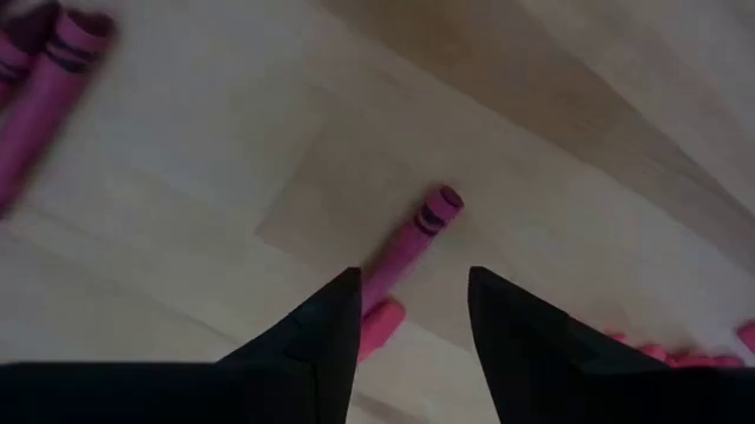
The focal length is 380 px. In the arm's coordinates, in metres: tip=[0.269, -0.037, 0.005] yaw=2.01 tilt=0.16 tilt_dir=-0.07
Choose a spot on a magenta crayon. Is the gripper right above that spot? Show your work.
Magenta crayon: at (79, 39)
Spot straight below the gripper: (418, 261)
Gap right in the picture ≈ -0.082 m
Gap up in the picture ≈ 0.062 m
Picture right, in the arm's axes = (cos(yaw), sin(yaw)) = (cos(2.01), sin(2.01)) = (-0.425, 0.905)
Picture up, in the arm's axes = (-sin(yaw), cos(yaw)) = (-0.905, -0.425)
Move = gap right * picture right + gap up * picture up = -0.082 * (-0.425, 0.905) + 0.062 * (-0.905, -0.425) = (-0.021, -0.101) m
Goal = tip + move = (0.269, -0.037) + (-0.021, -0.101) = (0.248, -0.138) m
Length of the move = sqrt((-0.021)^2 + (-0.101)^2) = 0.103 m
Lined up (within 0.02 m)? 0.103 >= 0.02, so no
